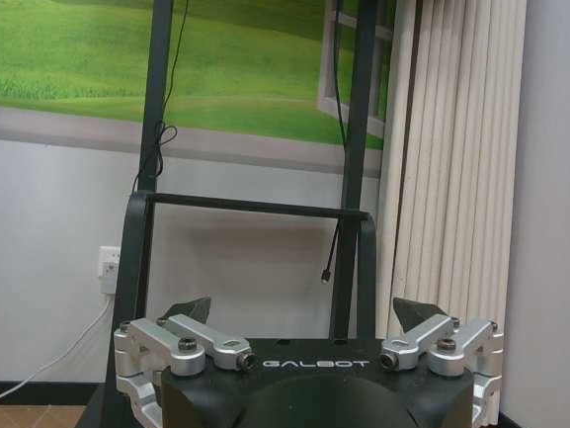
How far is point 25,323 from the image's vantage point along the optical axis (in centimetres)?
100.9

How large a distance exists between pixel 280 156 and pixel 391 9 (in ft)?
1.80

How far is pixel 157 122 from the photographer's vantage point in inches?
35.85

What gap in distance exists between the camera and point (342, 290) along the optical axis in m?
1.02

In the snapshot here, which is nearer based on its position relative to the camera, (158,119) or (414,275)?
(158,119)

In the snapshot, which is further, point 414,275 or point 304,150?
point 304,150

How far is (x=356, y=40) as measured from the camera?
102.9 centimetres

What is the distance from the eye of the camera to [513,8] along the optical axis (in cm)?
105.2

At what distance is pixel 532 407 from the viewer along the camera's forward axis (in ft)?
3.25

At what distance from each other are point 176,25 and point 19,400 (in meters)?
1.08

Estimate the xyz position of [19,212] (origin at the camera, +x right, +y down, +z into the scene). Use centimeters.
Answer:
(-69.3, -0.5, 99.8)

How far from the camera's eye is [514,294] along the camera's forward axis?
1.08m

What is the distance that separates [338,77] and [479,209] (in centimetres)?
53.9

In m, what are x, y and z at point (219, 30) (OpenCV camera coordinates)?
(-0.180, -0.507, 1.065)

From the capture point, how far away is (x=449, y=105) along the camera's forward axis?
40.54 inches

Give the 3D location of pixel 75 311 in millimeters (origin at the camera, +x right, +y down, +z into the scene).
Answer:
(-562, 263, 1028)

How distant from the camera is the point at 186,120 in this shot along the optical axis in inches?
41.73

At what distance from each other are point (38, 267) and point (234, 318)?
1.770ft

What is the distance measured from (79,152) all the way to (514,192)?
1203 mm

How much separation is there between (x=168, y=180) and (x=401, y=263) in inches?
26.19

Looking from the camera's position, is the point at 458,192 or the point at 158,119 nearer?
the point at 158,119
